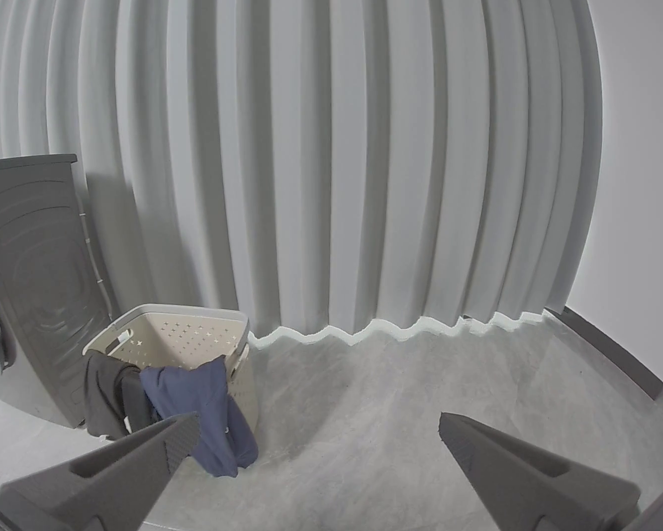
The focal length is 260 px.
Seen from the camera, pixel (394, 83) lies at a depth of 81 cm.
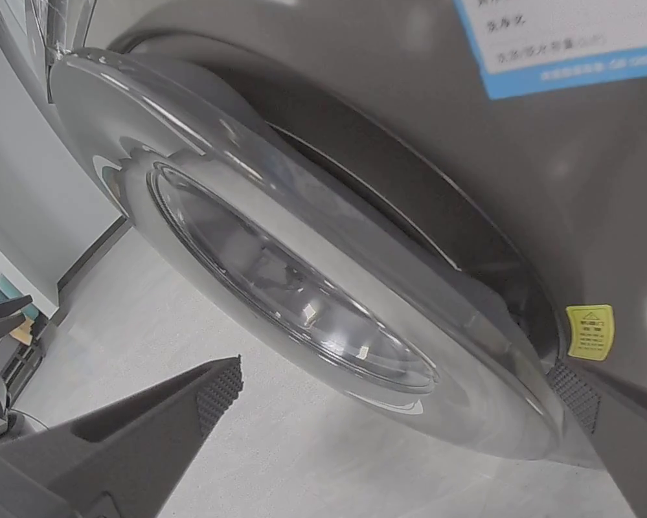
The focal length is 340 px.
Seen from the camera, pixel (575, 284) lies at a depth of 10 cm.
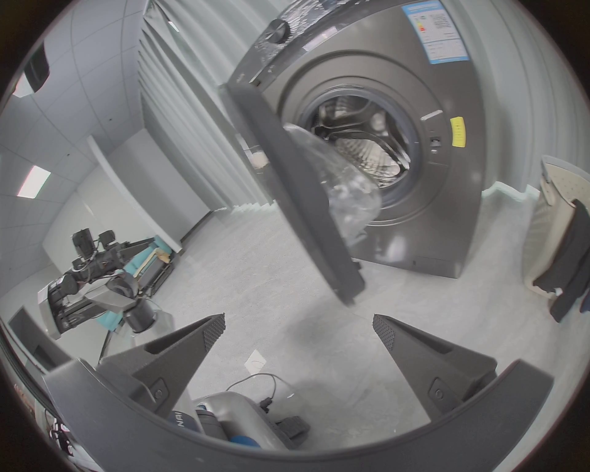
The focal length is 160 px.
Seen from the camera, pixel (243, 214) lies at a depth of 213 cm.
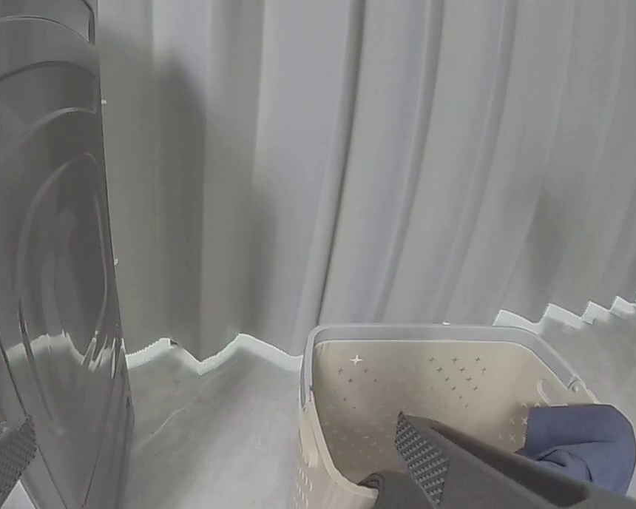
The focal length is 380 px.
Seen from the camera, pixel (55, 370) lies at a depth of 27 cm.
